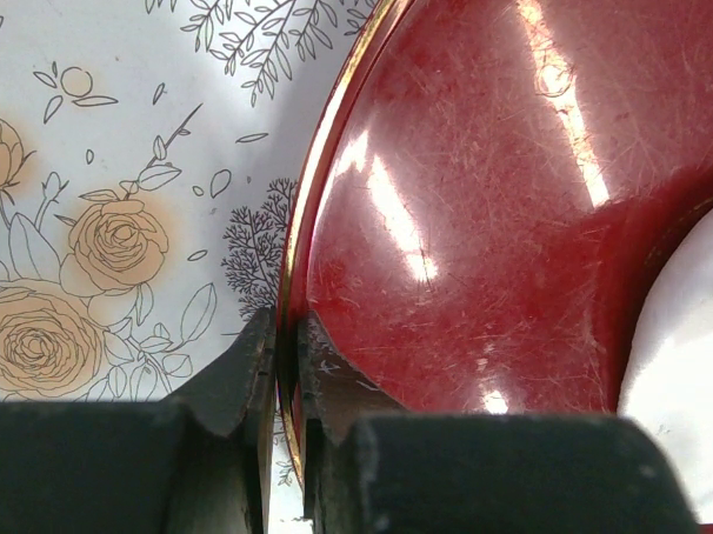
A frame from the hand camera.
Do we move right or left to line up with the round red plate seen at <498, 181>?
The round red plate seen at <498, 181>? right.
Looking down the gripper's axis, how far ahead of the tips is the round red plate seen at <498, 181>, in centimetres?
The round red plate seen at <498, 181> is 2.7 centimetres ahead.
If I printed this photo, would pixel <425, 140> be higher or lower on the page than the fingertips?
In the photo, pixel <425, 140> appears higher than the fingertips.
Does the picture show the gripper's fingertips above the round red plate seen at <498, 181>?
No.
